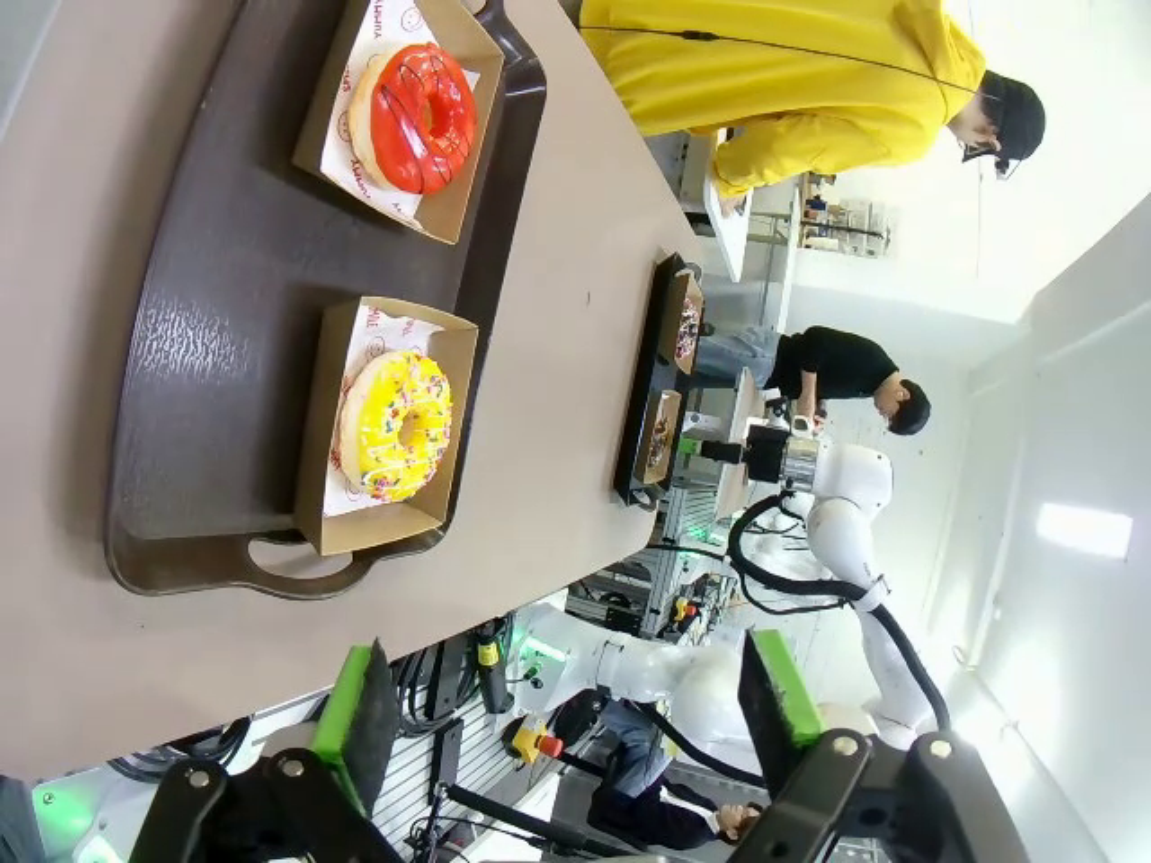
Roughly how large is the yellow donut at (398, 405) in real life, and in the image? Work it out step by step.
True size ≈ 9.3 cm
Edge pixels: (394, 351), (394, 500)
Apparent size = 500 - 351 = 149 px
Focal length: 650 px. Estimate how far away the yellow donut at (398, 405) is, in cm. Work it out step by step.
Distance = focal length × true size / apparent size = 650 × 9.3 / 149 = 40.6 cm
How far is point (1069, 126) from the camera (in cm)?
276.5
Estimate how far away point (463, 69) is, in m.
0.38
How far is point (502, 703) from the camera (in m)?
1.00
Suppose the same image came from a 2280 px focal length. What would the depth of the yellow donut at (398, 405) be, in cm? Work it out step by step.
Distance = focal length × true size / apparent size = 2280 × 9.3 / 149 = 142.3 cm
